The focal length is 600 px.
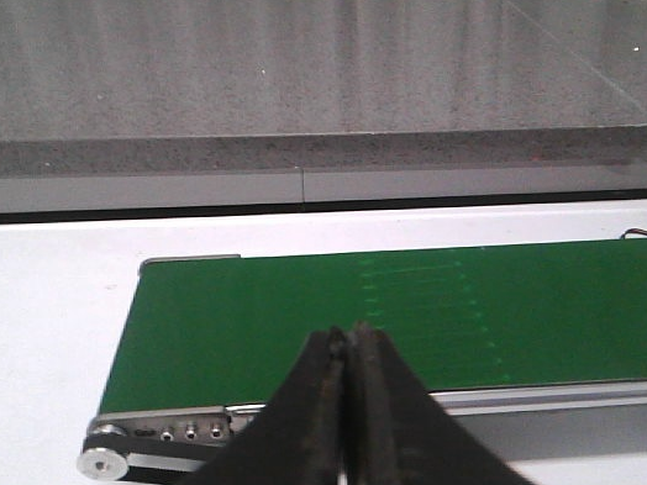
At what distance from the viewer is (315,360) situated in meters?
0.105

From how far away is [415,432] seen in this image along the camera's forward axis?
8.0cm

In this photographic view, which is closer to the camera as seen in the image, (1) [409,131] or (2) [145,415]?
(2) [145,415]

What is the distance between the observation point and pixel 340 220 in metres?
0.662

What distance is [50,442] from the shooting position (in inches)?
17.06

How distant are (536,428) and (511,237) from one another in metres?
0.242

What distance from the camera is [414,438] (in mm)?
78

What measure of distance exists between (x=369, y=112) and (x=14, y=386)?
42.4cm

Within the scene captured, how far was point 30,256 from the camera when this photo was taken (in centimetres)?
61.6

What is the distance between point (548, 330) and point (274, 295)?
0.643 ft

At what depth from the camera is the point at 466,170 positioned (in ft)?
2.172

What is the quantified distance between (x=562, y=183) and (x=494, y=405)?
1.242ft

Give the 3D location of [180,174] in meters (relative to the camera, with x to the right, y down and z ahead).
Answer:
(-0.151, -0.072, 0.646)

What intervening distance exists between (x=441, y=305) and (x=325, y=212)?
0.263m

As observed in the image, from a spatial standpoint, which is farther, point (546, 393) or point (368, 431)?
point (546, 393)

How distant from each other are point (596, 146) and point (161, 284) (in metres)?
0.469

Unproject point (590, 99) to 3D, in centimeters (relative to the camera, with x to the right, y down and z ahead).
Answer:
(30.6, -16.4, 68.5)

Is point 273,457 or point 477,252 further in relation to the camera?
point 477,252

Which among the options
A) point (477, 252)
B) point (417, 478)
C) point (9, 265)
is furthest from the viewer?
point (9, 265)

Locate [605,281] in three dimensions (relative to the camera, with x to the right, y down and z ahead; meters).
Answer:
(0.214, 0.030, 0.454)

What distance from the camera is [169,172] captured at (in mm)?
638

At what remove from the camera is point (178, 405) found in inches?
14.55

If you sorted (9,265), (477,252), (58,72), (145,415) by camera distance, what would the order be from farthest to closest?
(58,72)
(9,265)
(477,252)
(145,415)
